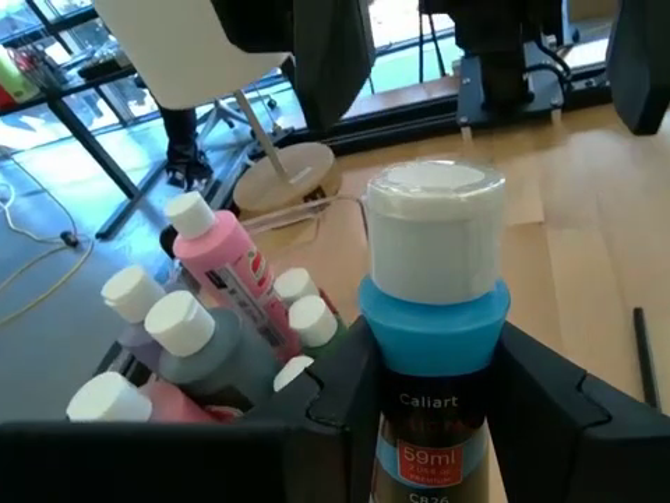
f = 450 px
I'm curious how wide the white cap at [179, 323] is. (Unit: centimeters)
~3.2 cm

